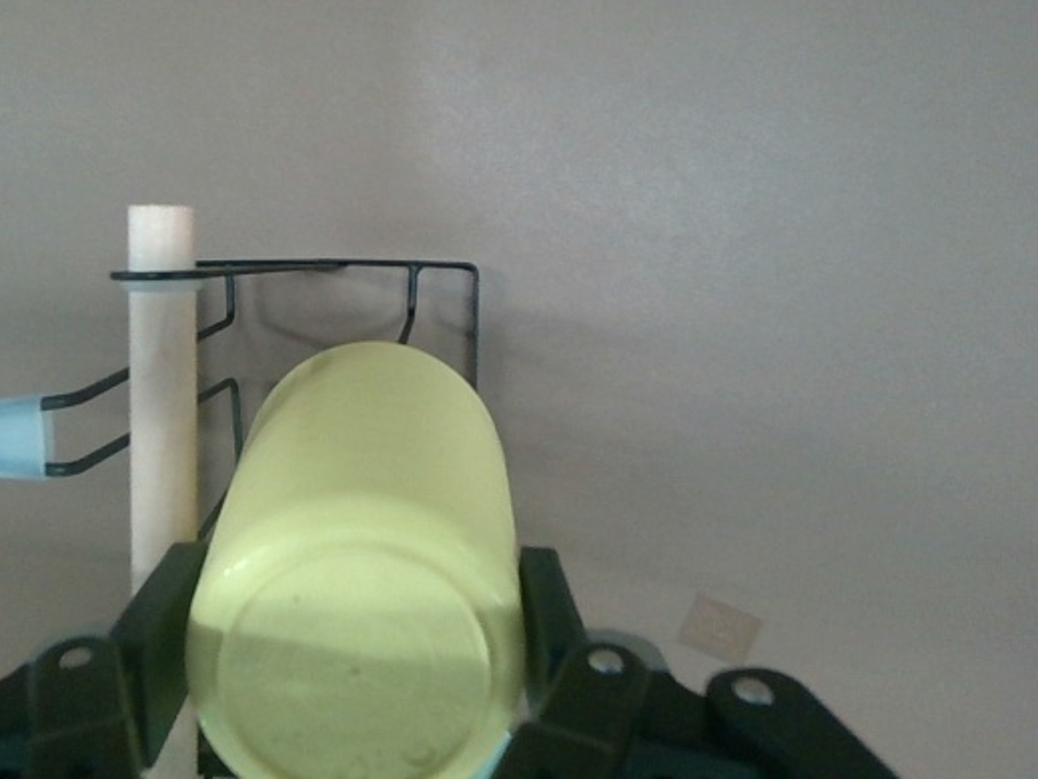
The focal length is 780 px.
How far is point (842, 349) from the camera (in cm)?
31.6
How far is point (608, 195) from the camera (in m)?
0.321
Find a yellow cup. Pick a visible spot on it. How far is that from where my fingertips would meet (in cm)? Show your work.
Where the fingertips would meet: pixel (368, 583), depth ≈ 16.4 cm
Yellow cup: pixel (359, 653), depth ≈ 12.4 cm
Ahead = object depth − fingertip depth = 12.4 − 16.4 = -4.0 cm
Right of the fingertips ≈ 0.1 cm
Down from the fingertips ≈ -0.3 cm
Straight-line distance = √(ahead² + right² + down²) = √((-4.0)² + 0.1² + (-0.3)²) = 4.0 cm
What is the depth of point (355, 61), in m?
0.327
